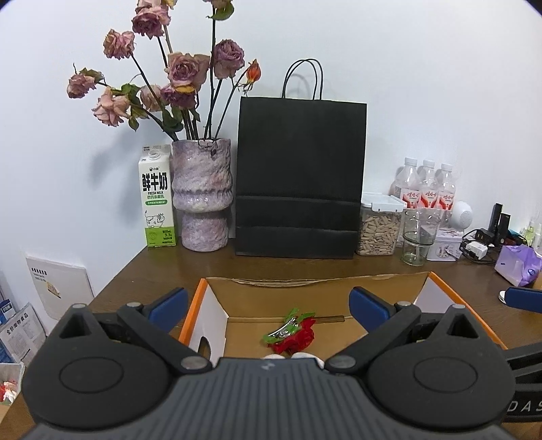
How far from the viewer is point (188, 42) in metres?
0.482

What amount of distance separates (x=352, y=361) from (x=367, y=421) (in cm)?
2.2

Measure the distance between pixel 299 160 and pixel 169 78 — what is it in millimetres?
283

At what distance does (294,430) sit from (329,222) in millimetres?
484

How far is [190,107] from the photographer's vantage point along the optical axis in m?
0.394

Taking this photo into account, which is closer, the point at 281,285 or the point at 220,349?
the point at 220,349

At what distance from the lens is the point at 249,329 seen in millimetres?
314

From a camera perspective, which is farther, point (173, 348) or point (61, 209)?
point (61, 209)

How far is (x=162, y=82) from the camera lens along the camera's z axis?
1.699 ft

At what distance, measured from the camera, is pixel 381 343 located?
67 millimetres

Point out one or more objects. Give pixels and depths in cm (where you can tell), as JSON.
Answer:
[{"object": "open cardboard box", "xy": [305, 288], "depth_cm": 31.7}, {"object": "seed jar", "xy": [378, 228], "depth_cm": 51.2}, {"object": "black paper bag", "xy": [300, 176], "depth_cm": 48.3}, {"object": "glass", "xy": [418, 239]}, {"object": "milk carton", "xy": [157, 201], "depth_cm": 52.1}, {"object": "red flower hair clip", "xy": [295, 335], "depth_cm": 26.0}]

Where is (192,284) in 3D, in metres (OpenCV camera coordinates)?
(-0.133, 0.102, 0.420)

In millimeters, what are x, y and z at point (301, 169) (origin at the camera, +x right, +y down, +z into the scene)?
(64, -111, 479)

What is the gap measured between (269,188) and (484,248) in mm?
607

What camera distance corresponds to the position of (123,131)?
0.562 metres

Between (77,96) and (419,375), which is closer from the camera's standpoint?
(419,375)

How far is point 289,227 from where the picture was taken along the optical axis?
1.679 feet

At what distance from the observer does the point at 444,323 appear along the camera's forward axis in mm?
72
